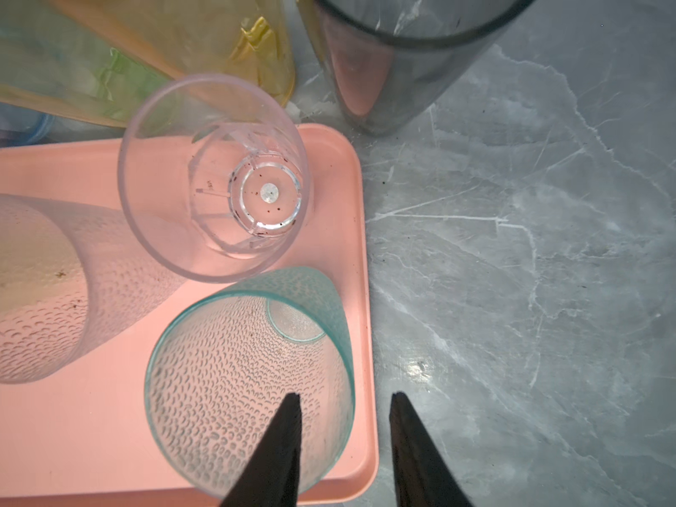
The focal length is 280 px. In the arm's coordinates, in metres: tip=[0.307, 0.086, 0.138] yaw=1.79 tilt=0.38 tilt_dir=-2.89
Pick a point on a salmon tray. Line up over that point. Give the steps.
Salmon tray: at (42, 439)
Where the gripper would land: (355, 304)
Offset right in the picture ≈ -0.257 m
Offset up in the picture ≈ -0.109 m
Picture right, in the arm's axes = (cos(yaw), sin(yaw)) = (cos(1.79), sin(1.79)) = (-0.217, 0.976)
Picture up, in the arm's axes = (-sin(yaw), cos(yaw)) = (-0.976, -0.217)
Move = offset right · picture right + offset up · picture up = -0.257 · (-0.217, 0.976) + (-0.109) · (-0.976, -0.217) = (0.162, -0.227) m
Goal = tip + move = (0.307, 0.086) + (0.162, -0.227) = (0.469, -0.141) m
Length of the move = √(0.162² + (-0.227)²) = 0.279 m
Lined up already (within 0.02 m)? 0.279 ≥ 0.02, so no
